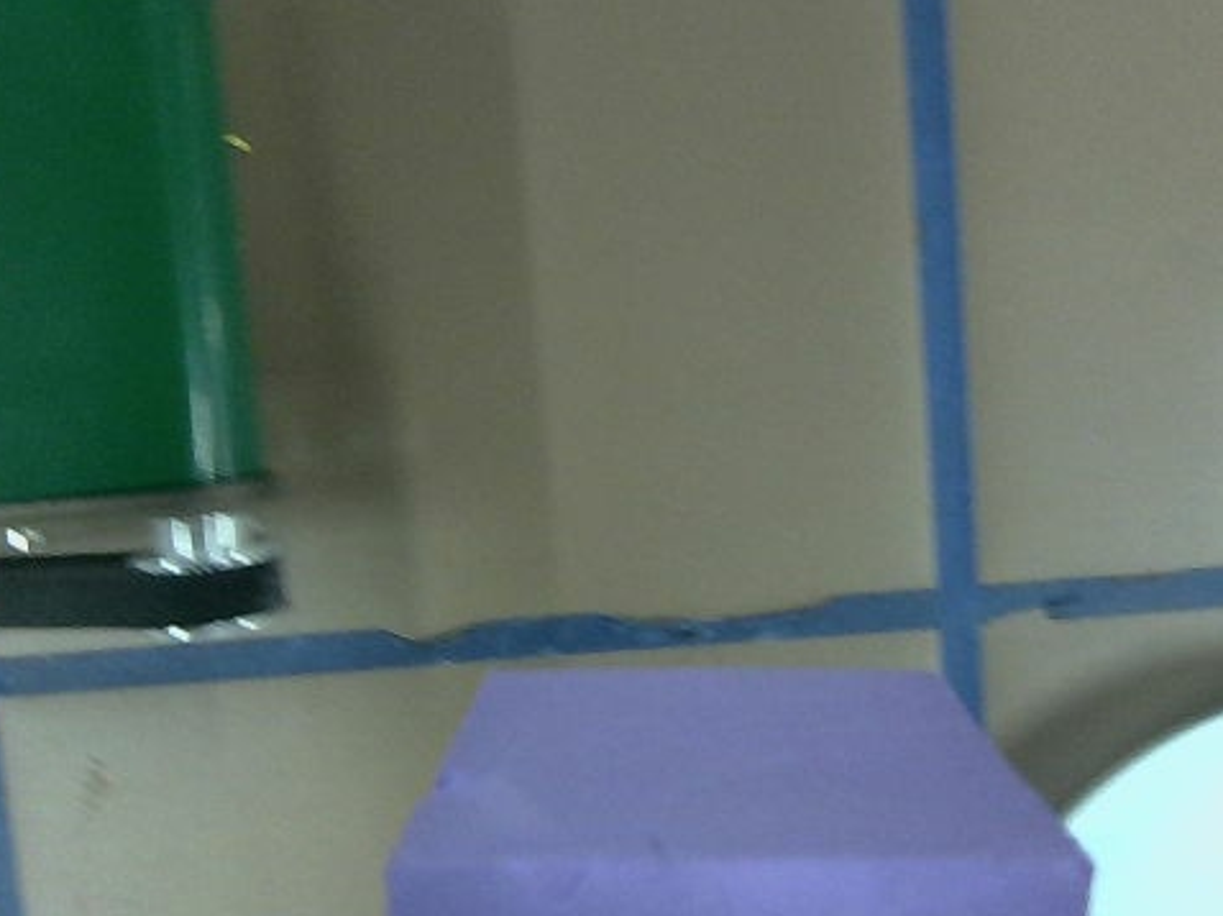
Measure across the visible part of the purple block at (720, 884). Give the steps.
Physical size ≈ 6.5 cm
Opposite edges: (387, 884), (1088, 884)
Size in the image = 1088 − 387 = 701 px
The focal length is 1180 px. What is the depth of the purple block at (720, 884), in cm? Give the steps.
Distance = focal length × physical size / size in the image = 1180 × 6.5 / 701 = 10.9 cm
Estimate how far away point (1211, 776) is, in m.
0.302
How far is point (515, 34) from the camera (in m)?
0.292
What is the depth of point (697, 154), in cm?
29.5
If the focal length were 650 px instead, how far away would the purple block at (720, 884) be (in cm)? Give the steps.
Distance = focal length × physical size / size in the image = 650 × 6.5 / 701 = 6.0 cm
